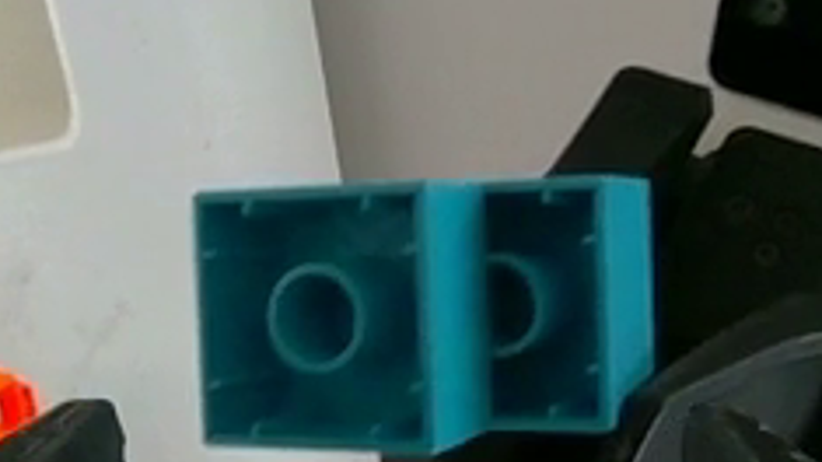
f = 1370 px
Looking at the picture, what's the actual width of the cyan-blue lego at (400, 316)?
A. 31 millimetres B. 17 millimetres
A.
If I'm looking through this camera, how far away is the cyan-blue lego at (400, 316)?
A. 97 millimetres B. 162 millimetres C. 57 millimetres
B.
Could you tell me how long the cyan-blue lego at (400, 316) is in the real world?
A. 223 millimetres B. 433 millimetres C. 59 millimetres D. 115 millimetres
C.
